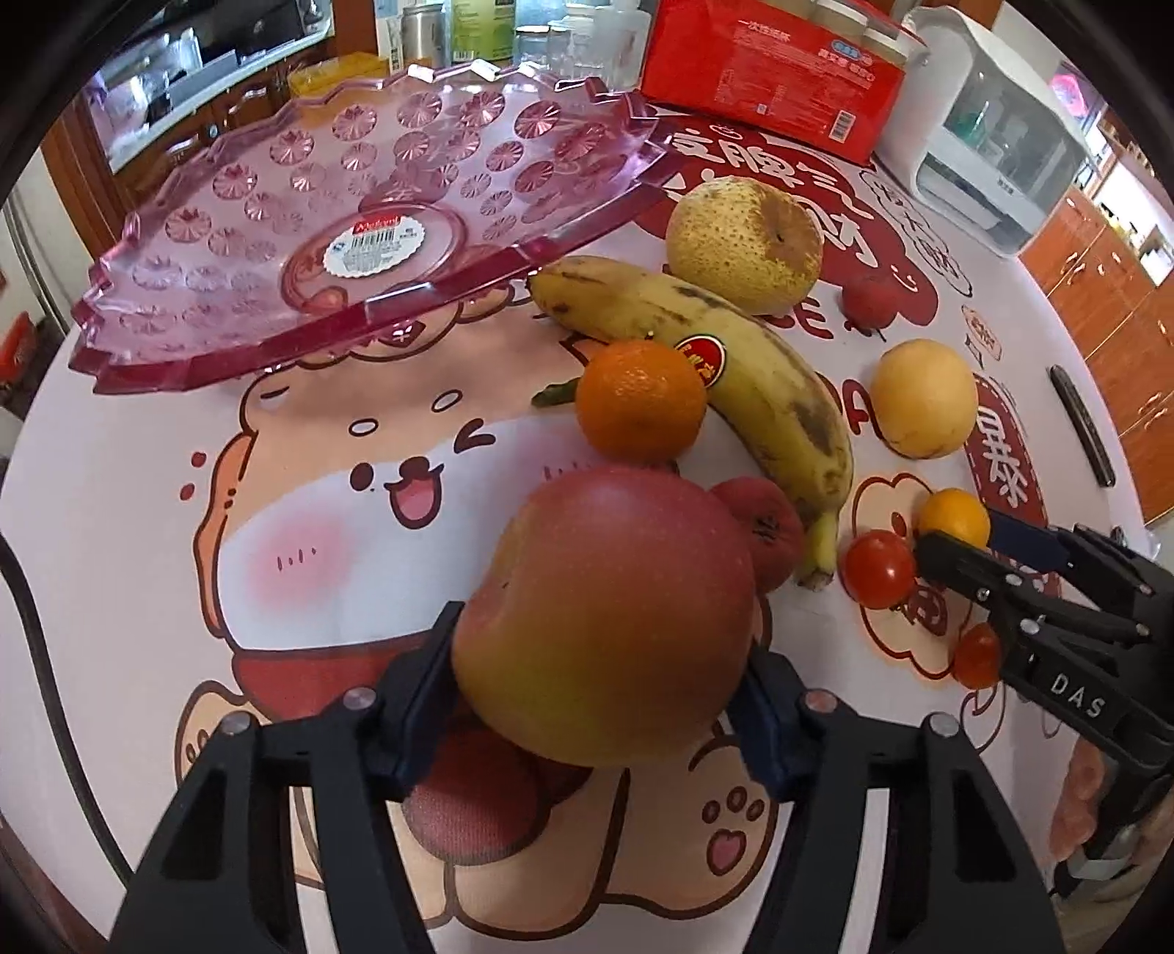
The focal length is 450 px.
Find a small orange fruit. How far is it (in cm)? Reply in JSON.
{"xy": [637, 395], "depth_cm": 12.3}
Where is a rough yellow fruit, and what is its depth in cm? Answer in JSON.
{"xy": [739, 236], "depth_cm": 14.4}
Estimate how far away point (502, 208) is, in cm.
18.6
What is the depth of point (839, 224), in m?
0.255
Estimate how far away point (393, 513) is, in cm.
13.5
